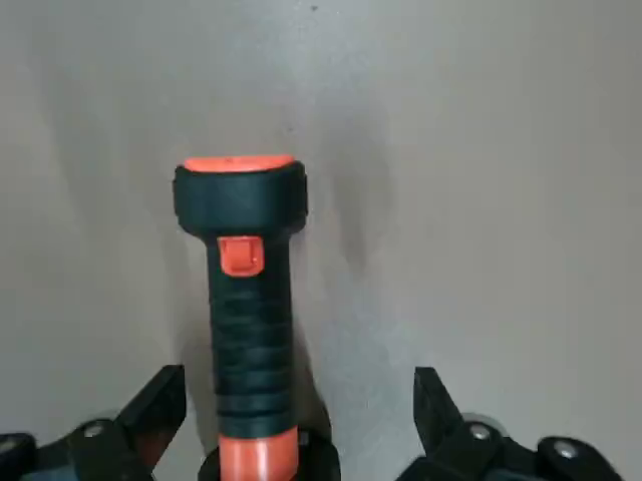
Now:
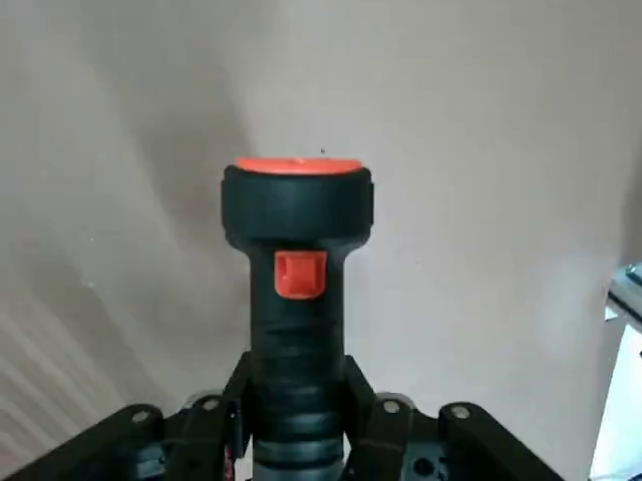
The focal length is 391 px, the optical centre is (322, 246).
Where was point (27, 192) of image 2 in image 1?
out of view
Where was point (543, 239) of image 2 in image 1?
out of view
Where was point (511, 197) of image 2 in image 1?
out of view
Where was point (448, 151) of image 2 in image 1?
out of view
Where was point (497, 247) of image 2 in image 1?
out of view
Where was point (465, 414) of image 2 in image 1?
on the gripper
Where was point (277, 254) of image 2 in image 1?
moved
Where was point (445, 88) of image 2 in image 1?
[625, 450]
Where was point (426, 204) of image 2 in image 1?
out of view
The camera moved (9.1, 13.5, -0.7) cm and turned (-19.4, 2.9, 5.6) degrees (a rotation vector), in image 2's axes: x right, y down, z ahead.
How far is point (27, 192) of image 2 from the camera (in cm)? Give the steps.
In image 1: out of view, so can't triangulate
Depth ≈ 27.7 cm
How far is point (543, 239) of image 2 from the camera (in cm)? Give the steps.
In image 1: out of view, so can't triangulate
Depth ≈ 36.1 cm
